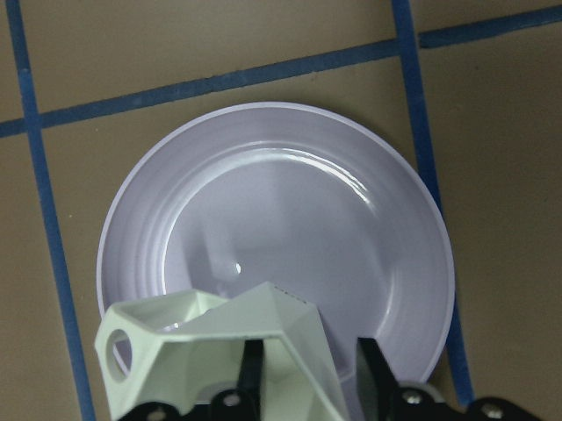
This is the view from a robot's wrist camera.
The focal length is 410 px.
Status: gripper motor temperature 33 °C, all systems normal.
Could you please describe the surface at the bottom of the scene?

It is a flat tan or brown surface crossed by dark blue lines in a grid-like pattern.

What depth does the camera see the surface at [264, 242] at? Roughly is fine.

The distance from the camera to the surface at [264, 242] is 0.24 metres.

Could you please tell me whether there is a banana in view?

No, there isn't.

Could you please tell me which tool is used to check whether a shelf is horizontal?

A spirit level

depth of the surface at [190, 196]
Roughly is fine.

The distance between the lens and the surface at [190, 196] is 0.24 metres.

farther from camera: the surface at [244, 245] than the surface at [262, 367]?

yes

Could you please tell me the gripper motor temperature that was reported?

The reported gripper motor temperature is 33 °C.

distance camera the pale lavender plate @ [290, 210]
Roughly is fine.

In this image, the depth of the pale lavender plate @ [290, 210] is roughly 0.24 metres.

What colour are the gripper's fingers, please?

Black

